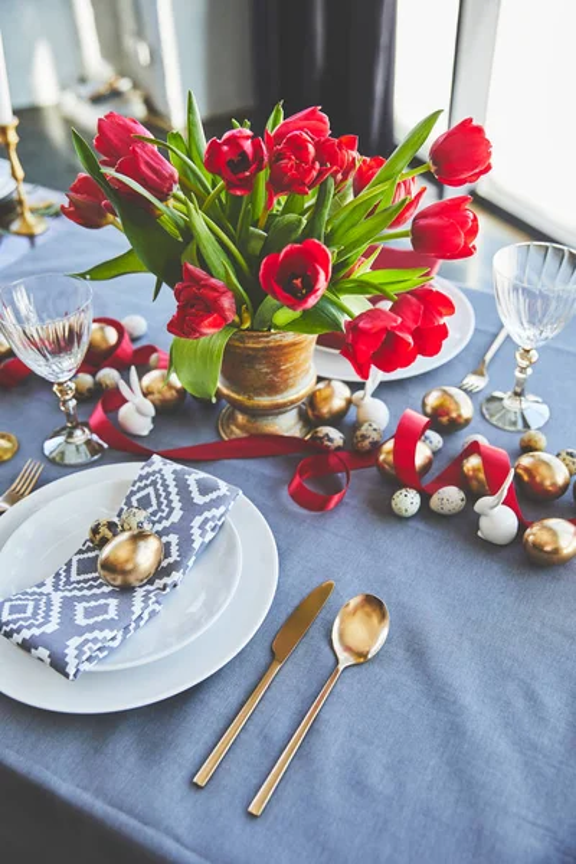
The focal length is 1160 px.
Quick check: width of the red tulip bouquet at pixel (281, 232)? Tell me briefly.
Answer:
Best guess: 33.1cm.
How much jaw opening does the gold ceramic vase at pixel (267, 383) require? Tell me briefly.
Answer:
Roughly 10.1cm.
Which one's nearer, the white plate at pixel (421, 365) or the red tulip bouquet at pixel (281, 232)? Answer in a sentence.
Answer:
It looks like the red tulip bouquet is nearer.
